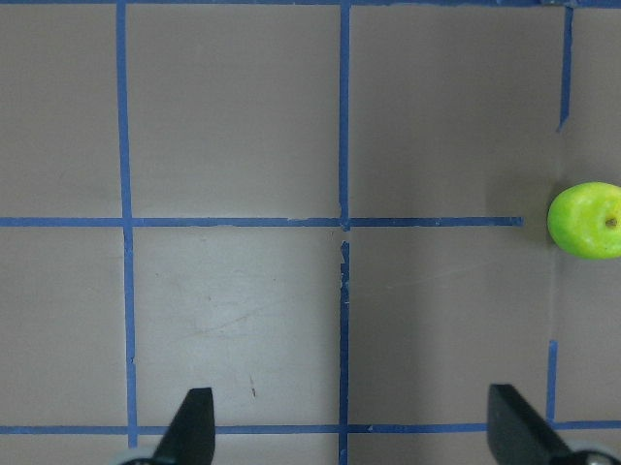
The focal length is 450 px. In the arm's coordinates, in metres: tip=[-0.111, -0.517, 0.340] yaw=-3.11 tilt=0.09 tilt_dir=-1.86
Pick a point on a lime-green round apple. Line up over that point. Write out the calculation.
Lime-green round apple: pixel (585, 212)
Going straight down, the gripper lands at: (318, 276)
Gap right in the image ≈ 0.261 m
Gap up in the image ≈ 0.065 m
Image right, in the arm's axes = (cos(yaw), sin(yaw)) = (cos(-3.11), sin(-3.11)) = (-1.000, -0.032)
Image up, in the arm's axes = (-sin(yaw), cos(yaw)) = (0.032, -1.000)
Move = gap right · image right + gap up · image up = 0.261 · (-1.000, -0.032) + 0.065 · (0.032, -1.000) = (-0.259, -0.073) m
Goal = tip + move = (-0.111, -0.517) + (-0.259, -0.073) = (-0.370, -0.590) m
Length of the move = √((-0.259)² + (-0.073)²) = 0.269 m
Already lined up (within 0.02 m)? 0.269 ≥ 0.02, so no
